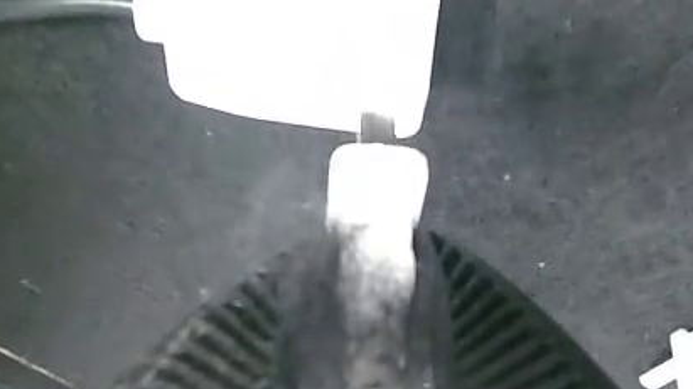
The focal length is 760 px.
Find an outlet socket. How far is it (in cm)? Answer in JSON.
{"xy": [297, 29], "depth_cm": 13.5}
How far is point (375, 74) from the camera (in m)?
0.136
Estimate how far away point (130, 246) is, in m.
0.198
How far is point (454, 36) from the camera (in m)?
0.152
